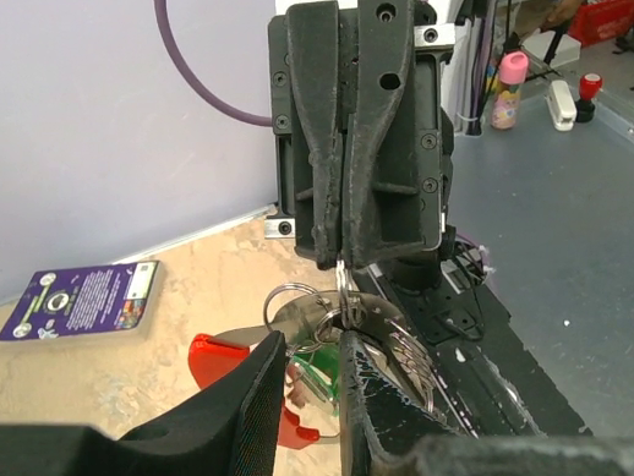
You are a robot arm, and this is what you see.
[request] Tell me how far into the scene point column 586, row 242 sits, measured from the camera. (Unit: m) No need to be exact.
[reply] That's 0.64 meters.
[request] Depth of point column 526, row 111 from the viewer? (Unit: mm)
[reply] Point column 526, row 111 sits about 873 millimeters away.
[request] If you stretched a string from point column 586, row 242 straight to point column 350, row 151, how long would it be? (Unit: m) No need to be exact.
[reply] Around 0.62 meters, point to point.
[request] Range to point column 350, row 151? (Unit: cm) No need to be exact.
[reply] Close to 15 centimeters.
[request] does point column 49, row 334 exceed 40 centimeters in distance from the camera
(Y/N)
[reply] Y.
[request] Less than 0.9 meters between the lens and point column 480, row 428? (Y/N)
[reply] Y.
